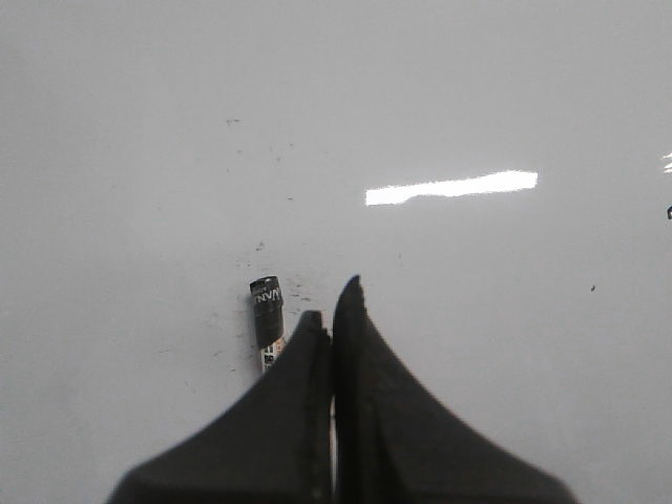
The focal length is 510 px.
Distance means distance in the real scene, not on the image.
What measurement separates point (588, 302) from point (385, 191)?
0.167 m

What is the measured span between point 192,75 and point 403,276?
0.225m

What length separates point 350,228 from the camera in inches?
15.18

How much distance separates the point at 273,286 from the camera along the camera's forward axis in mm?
345

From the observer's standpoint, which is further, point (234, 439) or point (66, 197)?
point (66, 197)

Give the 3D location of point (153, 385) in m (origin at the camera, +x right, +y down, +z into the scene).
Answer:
(-0.129, 0.111, 0.366)

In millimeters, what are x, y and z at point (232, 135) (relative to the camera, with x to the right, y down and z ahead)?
(-80, -71, 394)

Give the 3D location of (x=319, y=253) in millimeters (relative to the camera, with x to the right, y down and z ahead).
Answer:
(-13, 18, 383)

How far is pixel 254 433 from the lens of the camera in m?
0.070

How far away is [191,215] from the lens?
0.386 metres

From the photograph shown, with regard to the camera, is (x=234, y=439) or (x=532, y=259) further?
(x=532, y=259)

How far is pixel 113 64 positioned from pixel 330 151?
18.3 cm

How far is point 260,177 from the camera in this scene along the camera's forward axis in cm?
39.0

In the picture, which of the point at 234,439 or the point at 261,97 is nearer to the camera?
the point at 234,439

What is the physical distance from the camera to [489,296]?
378 millimetres

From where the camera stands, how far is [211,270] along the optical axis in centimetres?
38.0

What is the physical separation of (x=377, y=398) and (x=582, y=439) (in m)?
0.353

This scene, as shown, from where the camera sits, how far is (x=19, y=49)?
16.07 inches

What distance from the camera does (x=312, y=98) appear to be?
0.399 m

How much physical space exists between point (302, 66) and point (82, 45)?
174mm

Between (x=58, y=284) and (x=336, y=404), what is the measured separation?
0.338 meters
